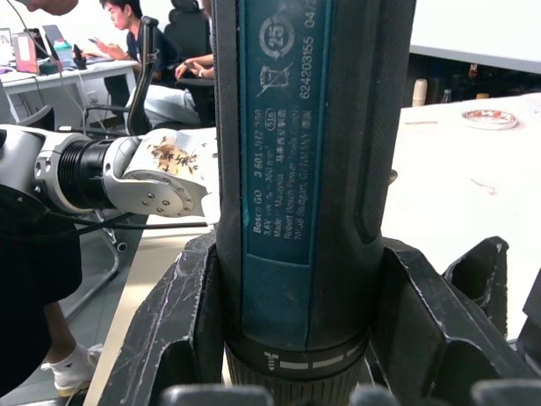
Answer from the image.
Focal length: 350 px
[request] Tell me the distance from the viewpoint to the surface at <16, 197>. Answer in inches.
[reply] 10
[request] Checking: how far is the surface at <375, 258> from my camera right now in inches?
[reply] 3
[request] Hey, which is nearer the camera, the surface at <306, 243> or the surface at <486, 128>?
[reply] surface at <306, 243>
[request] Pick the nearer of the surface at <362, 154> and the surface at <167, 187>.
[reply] surface at <362, 154>
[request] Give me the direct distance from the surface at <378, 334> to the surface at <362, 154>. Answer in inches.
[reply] 2
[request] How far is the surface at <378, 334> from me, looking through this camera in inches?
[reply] 3
